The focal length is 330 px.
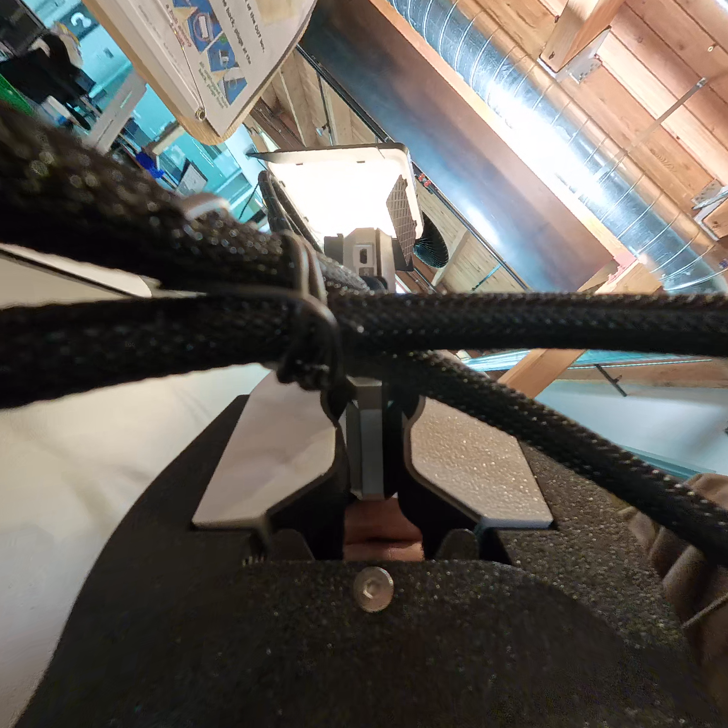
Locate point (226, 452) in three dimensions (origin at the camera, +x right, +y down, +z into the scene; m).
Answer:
(-0.031, 0.020, 0.078)

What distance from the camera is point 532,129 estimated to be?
63.75 inches

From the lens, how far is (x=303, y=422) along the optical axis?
0.085 metres

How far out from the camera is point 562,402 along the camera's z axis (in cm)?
422.1

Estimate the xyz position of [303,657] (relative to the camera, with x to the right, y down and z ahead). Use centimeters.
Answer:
(-0.8, 3.8, 4.4)

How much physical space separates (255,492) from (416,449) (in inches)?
1.40

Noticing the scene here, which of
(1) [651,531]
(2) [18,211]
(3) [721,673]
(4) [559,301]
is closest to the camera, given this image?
(2) [18,211]

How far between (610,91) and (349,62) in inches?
65.67

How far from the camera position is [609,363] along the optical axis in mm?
3570

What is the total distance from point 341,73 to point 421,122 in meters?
0.669

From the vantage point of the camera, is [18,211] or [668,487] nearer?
[18,211]

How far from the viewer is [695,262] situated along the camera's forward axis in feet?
4.834

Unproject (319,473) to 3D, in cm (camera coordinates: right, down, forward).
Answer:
(-1.0, 2.4, 7.2)

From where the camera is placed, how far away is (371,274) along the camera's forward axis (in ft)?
0.398

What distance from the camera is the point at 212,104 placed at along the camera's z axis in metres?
0.358

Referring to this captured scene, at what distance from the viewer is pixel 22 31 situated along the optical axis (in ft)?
7.825

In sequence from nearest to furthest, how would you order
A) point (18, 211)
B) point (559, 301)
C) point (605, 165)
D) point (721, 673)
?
1. point (18, 211)
2. point (559, 301)
3. point (721, 673)
4. point (605, 165)

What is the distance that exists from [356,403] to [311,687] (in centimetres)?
7.7

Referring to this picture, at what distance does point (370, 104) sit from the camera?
88.30 inches

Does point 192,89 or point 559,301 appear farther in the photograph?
point 192,89

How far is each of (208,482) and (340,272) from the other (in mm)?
52

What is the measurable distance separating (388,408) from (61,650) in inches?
3.47
